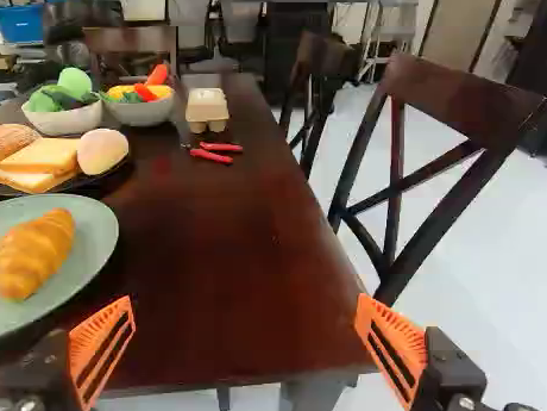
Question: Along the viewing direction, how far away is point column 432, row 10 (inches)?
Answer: It's roughly 168.4 inches from the lens.

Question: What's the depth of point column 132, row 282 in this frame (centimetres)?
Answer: It's 28.9 centimetres away.

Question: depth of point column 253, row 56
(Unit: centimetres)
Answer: Somewhere near 332.7 centimetres.

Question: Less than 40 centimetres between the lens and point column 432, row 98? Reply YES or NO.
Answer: NO

